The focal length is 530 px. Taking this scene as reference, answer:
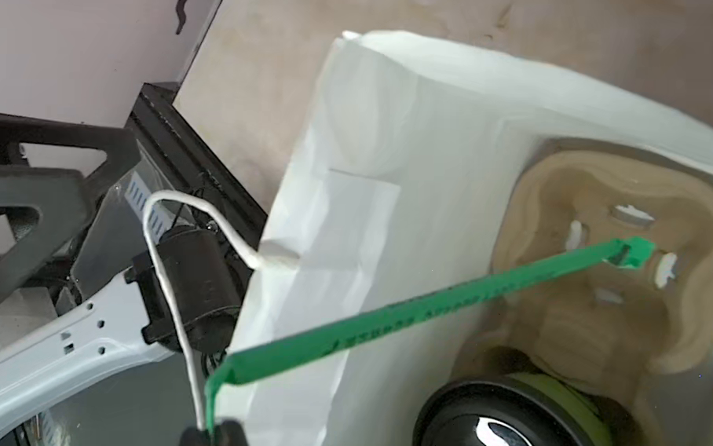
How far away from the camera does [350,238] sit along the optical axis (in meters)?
0.207

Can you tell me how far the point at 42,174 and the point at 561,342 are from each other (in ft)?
1.025

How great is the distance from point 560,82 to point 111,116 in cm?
61.7

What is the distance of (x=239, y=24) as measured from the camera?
0.554 m

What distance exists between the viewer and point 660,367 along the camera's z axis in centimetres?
33.8

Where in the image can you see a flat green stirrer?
(418, 309)

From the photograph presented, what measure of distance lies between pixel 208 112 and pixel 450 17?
0.279m

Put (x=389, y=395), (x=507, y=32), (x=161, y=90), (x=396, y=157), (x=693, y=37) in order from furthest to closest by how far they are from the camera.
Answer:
(x=161, y=90)
(x=507, y=32)
(x=693, y=37)
(x=389, y=395)
(x=396, y=157)

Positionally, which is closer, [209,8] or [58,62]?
[58,62]

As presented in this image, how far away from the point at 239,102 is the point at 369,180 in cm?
38.5

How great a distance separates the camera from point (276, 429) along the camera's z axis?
22.0 centimetres

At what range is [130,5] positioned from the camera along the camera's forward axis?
559 mm

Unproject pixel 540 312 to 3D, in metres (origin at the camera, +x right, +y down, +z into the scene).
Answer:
(0.104, 0.047, 0.371)

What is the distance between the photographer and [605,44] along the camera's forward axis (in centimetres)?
38.9

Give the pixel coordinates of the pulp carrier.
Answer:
[703, 290]

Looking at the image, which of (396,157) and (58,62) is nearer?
(396,157)

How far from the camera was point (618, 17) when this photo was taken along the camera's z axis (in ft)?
1.264

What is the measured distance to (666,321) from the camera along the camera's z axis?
352mm

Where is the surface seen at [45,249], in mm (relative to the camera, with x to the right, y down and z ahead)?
(-93, 8, 144)
